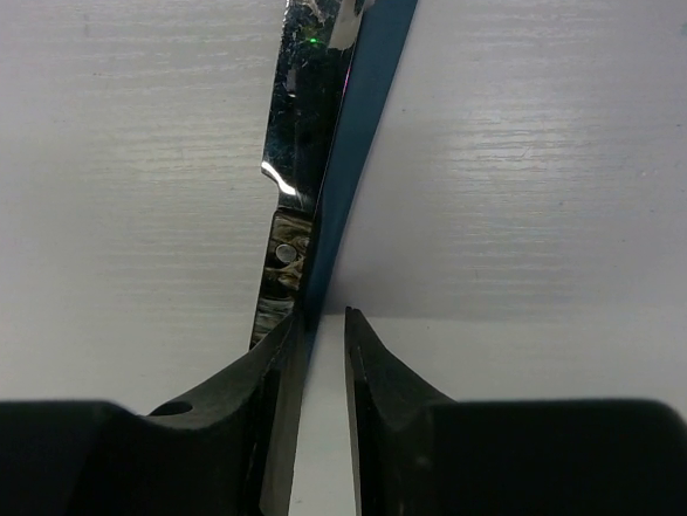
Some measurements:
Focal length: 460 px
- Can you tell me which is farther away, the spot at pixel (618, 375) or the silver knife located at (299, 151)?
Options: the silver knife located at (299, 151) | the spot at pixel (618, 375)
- the spot at pixel (618, 375)
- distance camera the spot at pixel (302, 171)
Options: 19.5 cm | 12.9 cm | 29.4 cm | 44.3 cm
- 12.9 cm
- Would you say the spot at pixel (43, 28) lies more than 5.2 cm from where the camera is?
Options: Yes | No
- Yes
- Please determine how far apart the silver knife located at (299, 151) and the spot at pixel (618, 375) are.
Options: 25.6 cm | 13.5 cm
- 13.5 cm
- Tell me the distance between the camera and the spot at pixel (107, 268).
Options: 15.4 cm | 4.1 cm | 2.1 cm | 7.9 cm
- 15.4 cm
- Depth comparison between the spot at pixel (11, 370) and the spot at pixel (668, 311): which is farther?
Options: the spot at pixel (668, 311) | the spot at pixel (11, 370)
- the spot at pixel (11, 370)
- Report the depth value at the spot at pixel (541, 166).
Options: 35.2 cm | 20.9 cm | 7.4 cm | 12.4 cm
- 12.4 cm
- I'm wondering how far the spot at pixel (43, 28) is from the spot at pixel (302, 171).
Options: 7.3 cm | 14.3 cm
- 7.3 cm
